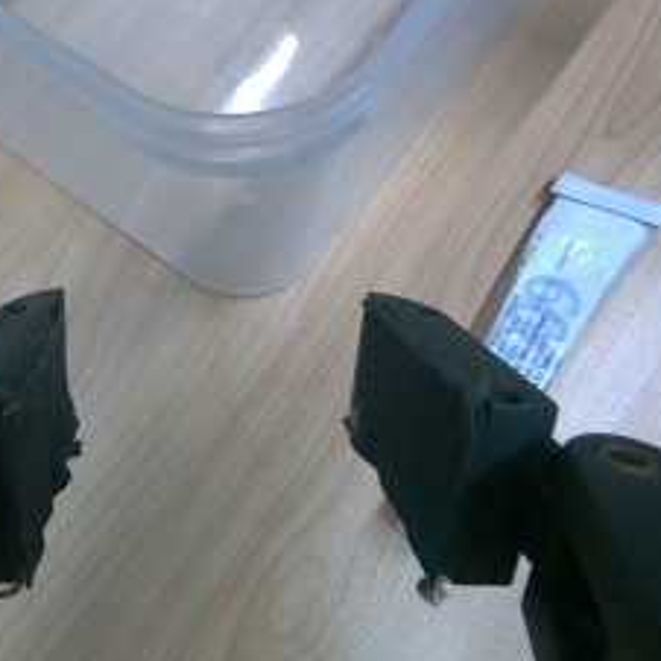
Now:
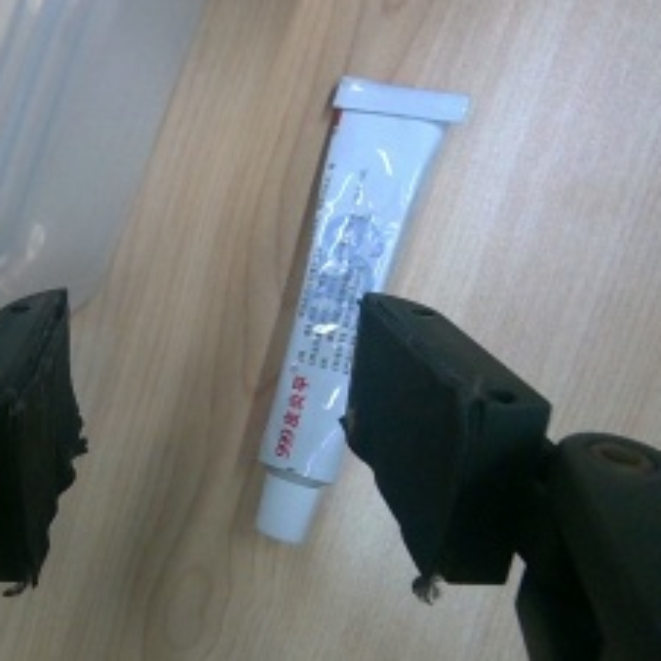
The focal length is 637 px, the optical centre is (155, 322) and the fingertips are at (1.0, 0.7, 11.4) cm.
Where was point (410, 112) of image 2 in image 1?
[623, 210]
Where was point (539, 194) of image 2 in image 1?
out of view
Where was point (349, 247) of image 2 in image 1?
[547, 301]
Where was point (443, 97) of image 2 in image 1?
[656, 206]
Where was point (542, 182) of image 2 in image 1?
out of view
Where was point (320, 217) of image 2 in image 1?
[521, 273]
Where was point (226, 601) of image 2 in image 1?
[340, 597]
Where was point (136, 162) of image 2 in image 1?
[365, 188]
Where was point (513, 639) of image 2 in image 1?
out of view
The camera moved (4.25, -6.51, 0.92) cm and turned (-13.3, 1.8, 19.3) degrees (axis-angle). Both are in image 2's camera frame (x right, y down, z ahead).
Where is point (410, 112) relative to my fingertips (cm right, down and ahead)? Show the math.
In image 1: (623, 210)
Lens distortion: small
With the camera's turn undone = (623, 210) rotated by (13.3, -1.8, -19.3) degrees = (545, -108)
Disparity in y = -108 − 112 = -220 px
Pixels from centre = -108 − 322 = -430 px
Depth = (focal length × move down − pixels from centre × move ahead) / disparity = (637 × (-6.51) − (-430) × 0.92) / (-220) = (-4146.87 − (-395.6)) / (-220) = -3751.27 / (-220) = 17.1 cm
Right of the camera = (x − centre x) × depth / focal length = (410 − 155) × 17.1 / 637 = 6.8 cm
Down from the camera = (y − centre y) × depth / focal length = (112 − 322) × 17.1 / 637 = -5.6 cm
From the fingertips = (right, down, depth) − fingertips = (6.8, -5.6, 17.1) − (1.0, 0.7, 11.4) = (5.8, -6.3, 5.7) cm
Between the fingers? no
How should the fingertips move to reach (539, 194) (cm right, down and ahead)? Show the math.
In image 1: out of view, so can't triangulate
Depth ≈ 17.5 cm
Right of the camera ≈ 10.7 cm
Down from the camera ≈ -3.6 cm
From the fingertips = (right, down, depth) − fingertips = (10.7, -3.6, 17.5) − (1.0, 0.7, 11.4) = (9.7, -4.3, 6.1) cm
Between the fingers? no
